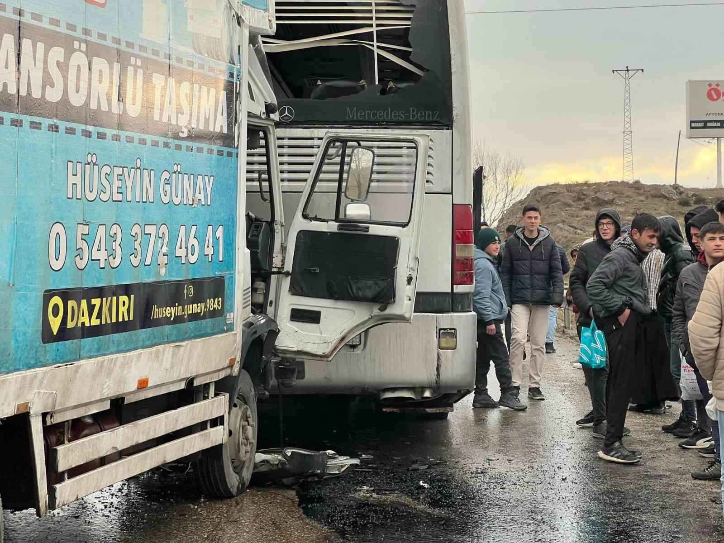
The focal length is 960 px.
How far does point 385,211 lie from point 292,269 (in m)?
0.86

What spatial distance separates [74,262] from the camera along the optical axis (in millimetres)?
4121

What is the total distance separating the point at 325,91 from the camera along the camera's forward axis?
292 inches

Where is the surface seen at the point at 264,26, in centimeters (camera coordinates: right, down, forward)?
(-62, -156, 614)

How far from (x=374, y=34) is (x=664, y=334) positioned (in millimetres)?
3808

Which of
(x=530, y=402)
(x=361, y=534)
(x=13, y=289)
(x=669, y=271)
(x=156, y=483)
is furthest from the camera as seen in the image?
(x=530, y=402)

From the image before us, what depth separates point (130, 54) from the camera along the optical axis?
452 cm

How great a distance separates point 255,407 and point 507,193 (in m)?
55.8

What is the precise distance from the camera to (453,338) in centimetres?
716

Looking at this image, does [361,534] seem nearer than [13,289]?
No

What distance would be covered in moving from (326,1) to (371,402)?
3.89 m

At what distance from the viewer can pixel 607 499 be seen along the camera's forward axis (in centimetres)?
612

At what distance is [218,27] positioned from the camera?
17.7 ft

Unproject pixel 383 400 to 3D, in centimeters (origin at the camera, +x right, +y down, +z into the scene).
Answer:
(17, 102, 759)

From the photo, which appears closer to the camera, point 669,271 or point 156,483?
point 156,483

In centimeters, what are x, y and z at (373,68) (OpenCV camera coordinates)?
(9, -160, 758)

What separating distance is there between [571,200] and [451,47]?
6962cm

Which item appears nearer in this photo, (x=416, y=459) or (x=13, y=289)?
(x=13, y=289)

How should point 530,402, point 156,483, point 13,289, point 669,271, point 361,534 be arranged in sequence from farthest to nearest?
point 530,402
point 669,271
point 156,483
point 361,534
point 13,289

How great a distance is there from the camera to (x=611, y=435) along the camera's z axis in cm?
718

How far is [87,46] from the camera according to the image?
4.16 m

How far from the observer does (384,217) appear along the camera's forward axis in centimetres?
700

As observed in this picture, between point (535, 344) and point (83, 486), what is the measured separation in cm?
673
